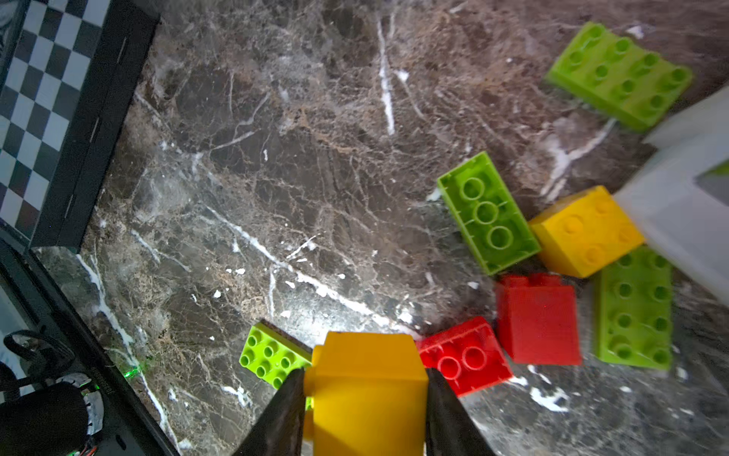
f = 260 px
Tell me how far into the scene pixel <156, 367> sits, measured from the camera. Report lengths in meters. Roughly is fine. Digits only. 0.24
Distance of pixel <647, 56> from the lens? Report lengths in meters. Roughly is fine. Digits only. 0.14
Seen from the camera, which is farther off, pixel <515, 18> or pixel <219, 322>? pixel <219, 322>
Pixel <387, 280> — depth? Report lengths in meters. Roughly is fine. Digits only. 0.19
